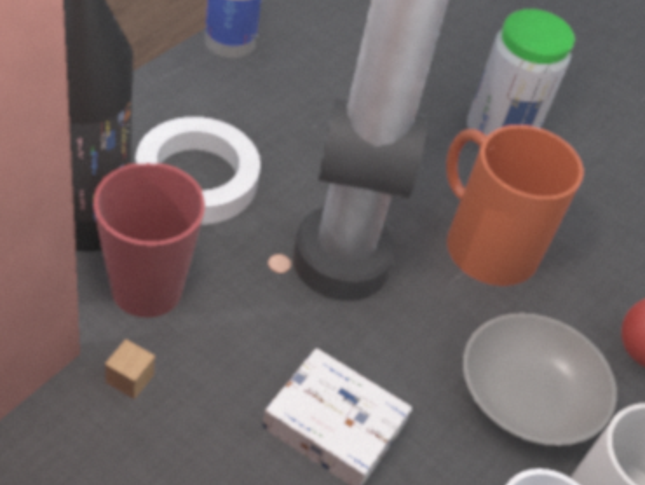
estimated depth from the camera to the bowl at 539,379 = 85.7 cm
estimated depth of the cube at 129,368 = 77.4 cm
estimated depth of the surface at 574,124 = 107.8 cm
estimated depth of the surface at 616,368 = 88.2 cm
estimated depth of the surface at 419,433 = 81.0 cm
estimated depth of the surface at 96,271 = 86.2 cm
